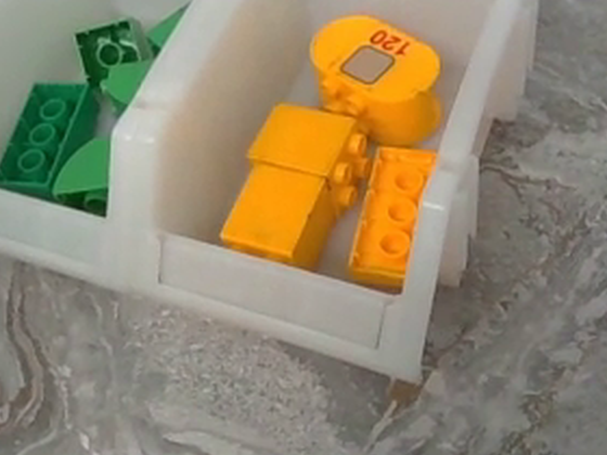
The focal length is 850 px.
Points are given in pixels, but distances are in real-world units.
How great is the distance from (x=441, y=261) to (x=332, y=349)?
50 mm

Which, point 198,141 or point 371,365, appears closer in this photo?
point 371,365

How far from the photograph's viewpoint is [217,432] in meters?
0.328

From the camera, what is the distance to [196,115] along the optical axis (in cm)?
33.3

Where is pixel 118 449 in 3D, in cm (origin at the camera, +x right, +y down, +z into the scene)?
(-7.3, 8.8, 33.1)

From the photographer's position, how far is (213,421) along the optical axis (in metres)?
0.332

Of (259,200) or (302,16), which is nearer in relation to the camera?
(259,200)

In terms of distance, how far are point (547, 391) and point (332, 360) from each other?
0.264 ft

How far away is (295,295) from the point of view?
0.309 metres

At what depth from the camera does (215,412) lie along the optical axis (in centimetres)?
33.3

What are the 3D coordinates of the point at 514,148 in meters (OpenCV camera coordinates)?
(0.093, -0.035, 0.382)

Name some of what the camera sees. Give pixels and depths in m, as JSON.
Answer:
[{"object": "white three-bin tray", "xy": [287, 287], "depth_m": 0.310}]

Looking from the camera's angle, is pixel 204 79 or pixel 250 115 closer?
pixel 204 79

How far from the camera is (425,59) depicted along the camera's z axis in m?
0.372

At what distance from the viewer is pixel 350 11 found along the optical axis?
1.282 feet

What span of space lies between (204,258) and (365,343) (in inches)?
2.68

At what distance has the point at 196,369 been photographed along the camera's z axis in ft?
1.134

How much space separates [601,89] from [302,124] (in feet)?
0.459
